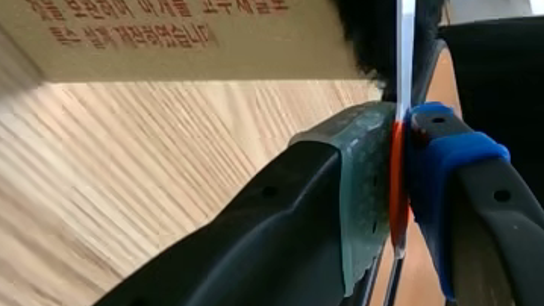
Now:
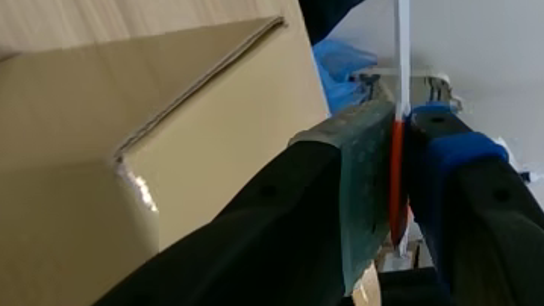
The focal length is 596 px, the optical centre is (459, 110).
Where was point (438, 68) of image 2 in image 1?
out of view
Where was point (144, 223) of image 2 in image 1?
out of view
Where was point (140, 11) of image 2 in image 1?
out of view
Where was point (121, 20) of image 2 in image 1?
out of view
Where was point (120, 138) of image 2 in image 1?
out of view
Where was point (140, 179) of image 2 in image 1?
out of view
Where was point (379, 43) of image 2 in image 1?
out of view
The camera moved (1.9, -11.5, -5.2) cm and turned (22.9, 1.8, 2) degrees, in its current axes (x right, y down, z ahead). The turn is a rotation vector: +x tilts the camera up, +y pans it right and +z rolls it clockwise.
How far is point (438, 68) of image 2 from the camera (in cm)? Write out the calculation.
Match in image 1: out of view, so can't triangulate
Depth by eye ≈ 226.3 cm
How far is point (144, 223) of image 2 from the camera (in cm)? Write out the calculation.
Match in image 1: out of view, so can't triangulate
Depth by eye ≈ 12.5 cm
